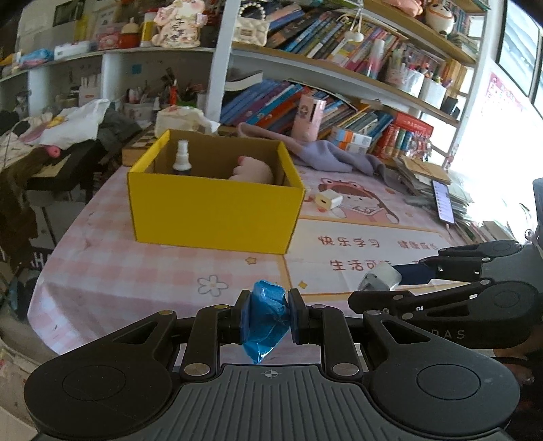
Operator: Where in the image do you see a yellow box, and how far from the camera (in centimeters)? Don't guess: give unknown if it isn't shown.
Robot: 213,213, 33.2 centimeters
Operator: Can the camera see the desk right now? True or false?
Robot: True.
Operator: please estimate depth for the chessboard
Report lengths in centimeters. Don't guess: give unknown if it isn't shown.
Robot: unknown
Operator: How far into the scene is the blue wrapper, counting from the camera (centimeters)? Don't guess: give unknown if it isn't shown.
Robot: Approximately 12.0 centimeters.
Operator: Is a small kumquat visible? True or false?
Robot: False.
